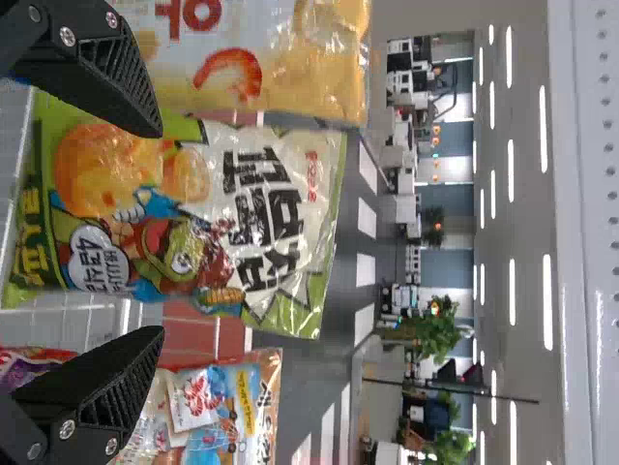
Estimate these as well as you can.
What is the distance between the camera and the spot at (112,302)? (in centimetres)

Its depth is about 33.1 cm.

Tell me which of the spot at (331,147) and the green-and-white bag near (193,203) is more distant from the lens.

The spot at (331,147) is deeper.

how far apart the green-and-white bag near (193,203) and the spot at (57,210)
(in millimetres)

About 82 mm, straight-line.

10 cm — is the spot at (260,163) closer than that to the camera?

No

